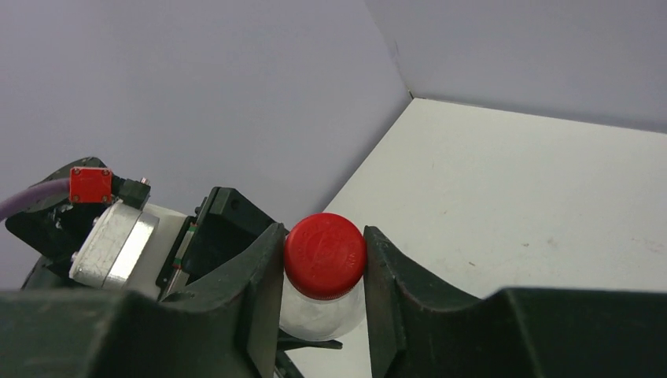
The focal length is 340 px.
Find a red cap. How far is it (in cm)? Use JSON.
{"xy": [325, 244], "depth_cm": 12.3}
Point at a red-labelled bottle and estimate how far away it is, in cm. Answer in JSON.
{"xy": [315, 271], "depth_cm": 11.8}
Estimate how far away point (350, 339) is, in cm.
62.9
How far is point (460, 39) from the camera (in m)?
0.687
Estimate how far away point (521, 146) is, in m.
0.684
